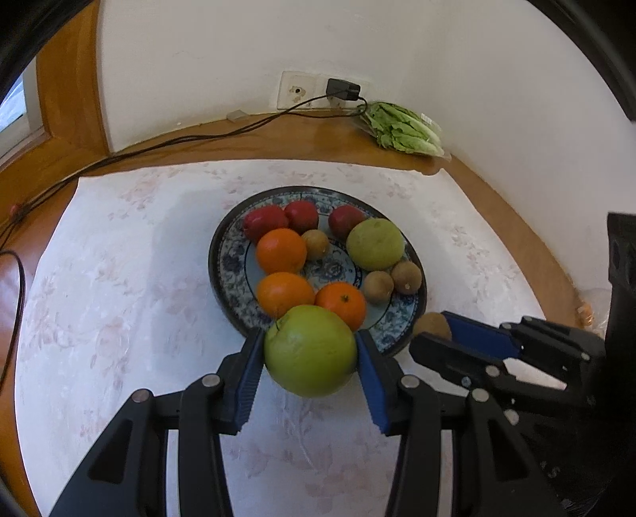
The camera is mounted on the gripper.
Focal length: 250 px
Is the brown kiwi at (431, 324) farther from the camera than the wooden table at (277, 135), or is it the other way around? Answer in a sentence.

Of the brown kiwi at (431, 324) and the wooden table at (277, 135), the one farther from the camera is the wooden table.

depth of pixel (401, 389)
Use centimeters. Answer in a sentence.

In this image, the depth of pixel (401, 389) is roughly 7.2 cm.

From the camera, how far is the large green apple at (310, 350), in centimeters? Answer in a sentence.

Measured from the camera, the large green apple at (310, 350) is 9.5 cm away.

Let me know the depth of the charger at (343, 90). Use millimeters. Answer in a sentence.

The charger at (343, 90) lies at roughly 390 mm from the camera.

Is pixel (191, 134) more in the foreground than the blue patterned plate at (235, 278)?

no

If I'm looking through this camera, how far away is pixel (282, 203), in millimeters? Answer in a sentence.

The estimated depth of pixel (282, 203) from the camera is 223 mm.

